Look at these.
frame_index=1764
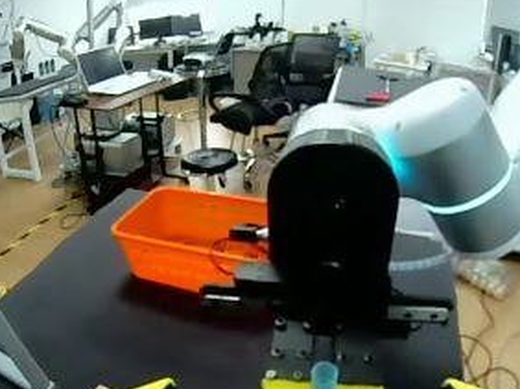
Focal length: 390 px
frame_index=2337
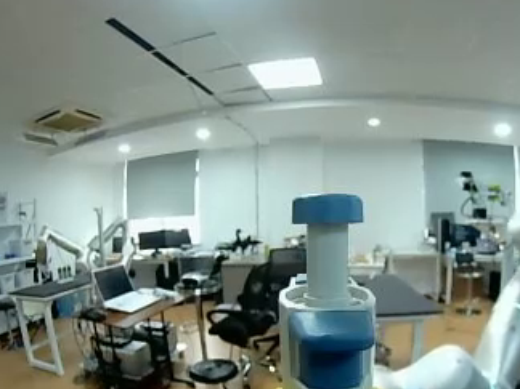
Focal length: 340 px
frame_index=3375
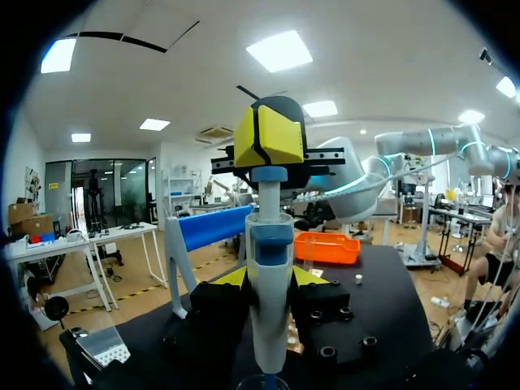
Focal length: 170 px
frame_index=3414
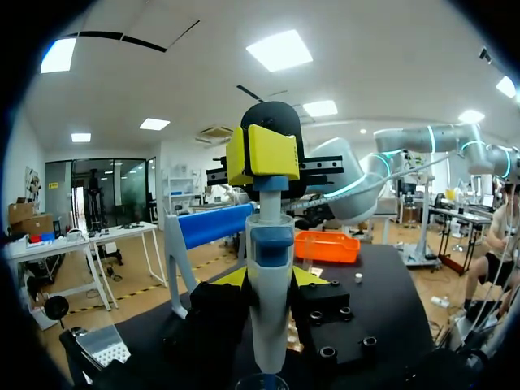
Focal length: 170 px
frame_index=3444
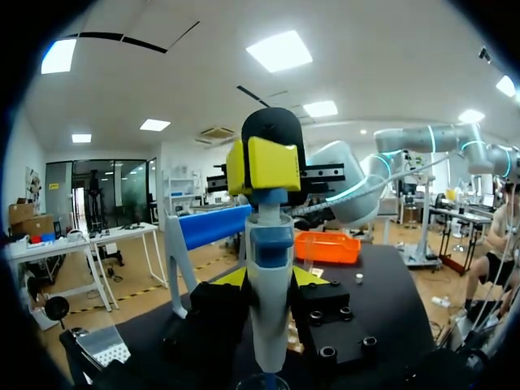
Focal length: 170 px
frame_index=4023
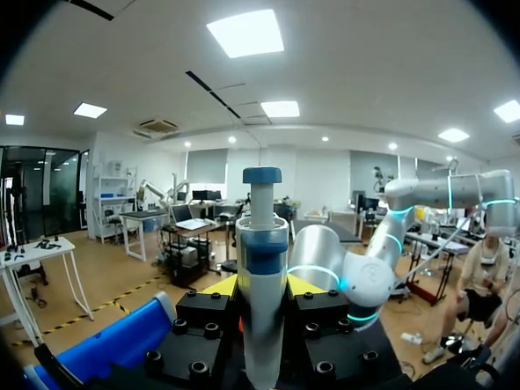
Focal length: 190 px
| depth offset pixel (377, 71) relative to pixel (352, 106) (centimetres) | -106.3 |
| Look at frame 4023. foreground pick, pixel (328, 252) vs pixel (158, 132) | pixel (328, 252) |
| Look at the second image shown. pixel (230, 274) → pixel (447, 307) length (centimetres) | 296.0 |
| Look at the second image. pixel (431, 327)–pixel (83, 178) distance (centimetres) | 577.5 |
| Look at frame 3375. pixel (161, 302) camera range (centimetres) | 128.0 |
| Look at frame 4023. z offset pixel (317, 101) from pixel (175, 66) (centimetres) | 97.0 |
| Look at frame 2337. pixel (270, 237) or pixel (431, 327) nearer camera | pixel (431, 327) |
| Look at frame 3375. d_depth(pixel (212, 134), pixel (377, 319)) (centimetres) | 392.8 |
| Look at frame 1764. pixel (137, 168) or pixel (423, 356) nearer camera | pixel (423, 356) |
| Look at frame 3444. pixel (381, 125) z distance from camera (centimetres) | 323.5 |
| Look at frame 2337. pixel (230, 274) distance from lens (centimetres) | 402.4 |
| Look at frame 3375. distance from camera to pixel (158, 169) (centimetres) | 422.9 |
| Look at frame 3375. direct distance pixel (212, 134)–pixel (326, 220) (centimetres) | 355.1 |
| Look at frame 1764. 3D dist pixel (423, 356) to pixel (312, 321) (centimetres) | 32.9 |
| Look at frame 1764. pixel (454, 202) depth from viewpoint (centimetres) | 30.8 |
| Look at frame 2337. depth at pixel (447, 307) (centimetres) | 395.3 |
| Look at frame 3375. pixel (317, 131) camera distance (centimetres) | 431.6 |
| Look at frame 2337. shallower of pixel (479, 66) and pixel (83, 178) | pixel (479, 66) |
